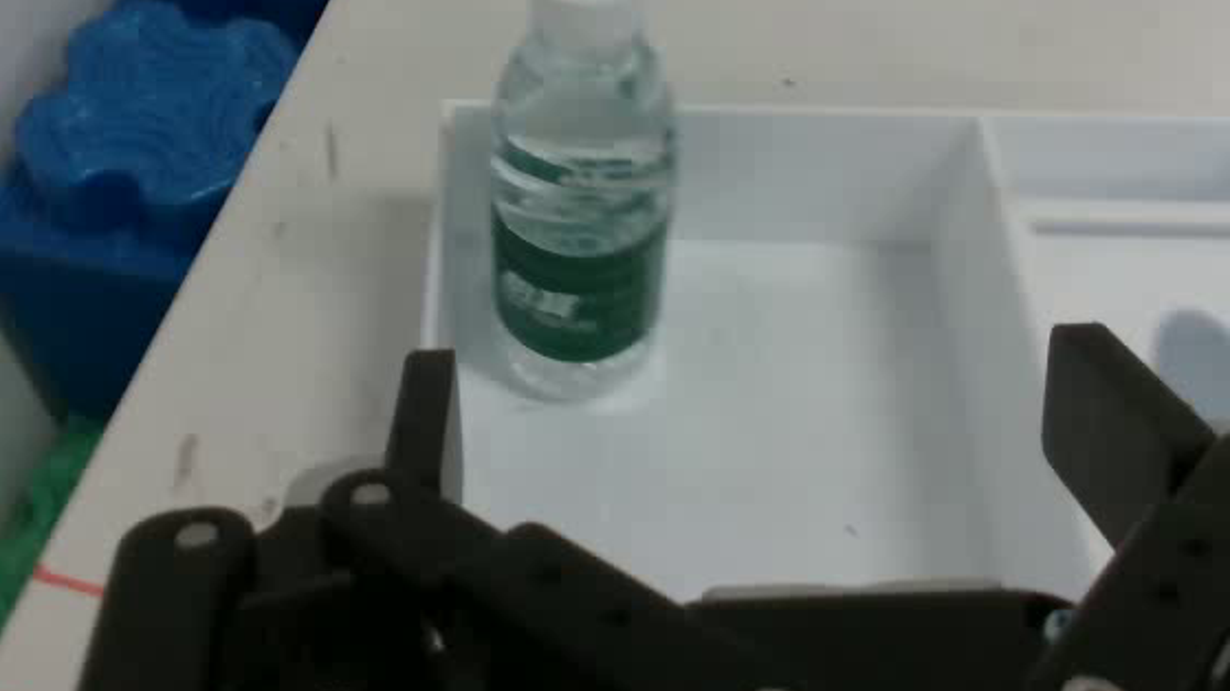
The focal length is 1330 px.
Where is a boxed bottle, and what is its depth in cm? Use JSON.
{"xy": [581, 177], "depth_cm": 39.5}
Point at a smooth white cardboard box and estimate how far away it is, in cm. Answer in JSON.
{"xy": [791, 423], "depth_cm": 48.1}
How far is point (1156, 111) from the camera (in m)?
0.586
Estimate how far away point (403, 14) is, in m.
0.621
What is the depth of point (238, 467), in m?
0.471
